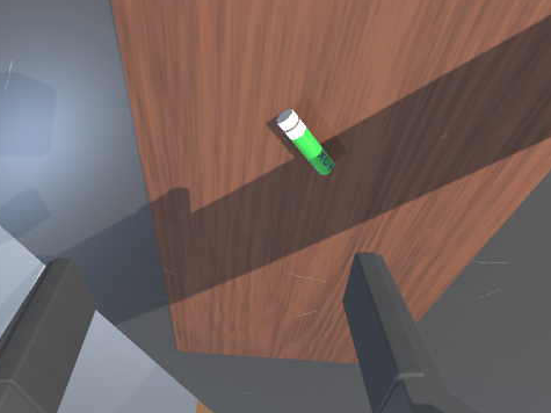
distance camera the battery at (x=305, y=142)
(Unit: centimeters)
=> 18.7 cm
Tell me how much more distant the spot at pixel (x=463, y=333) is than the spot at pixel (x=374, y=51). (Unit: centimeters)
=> 21.0 cm
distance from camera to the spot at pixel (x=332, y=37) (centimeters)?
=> 16.0 cm
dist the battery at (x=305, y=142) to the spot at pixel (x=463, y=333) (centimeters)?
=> 30.6 cm
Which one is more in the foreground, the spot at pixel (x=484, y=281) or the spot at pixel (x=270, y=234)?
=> The spot at pixel (x=270, y=234)
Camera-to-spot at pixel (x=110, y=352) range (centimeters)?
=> 225.2 cm
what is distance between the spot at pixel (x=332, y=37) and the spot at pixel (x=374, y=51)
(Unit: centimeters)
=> 2.1 cm
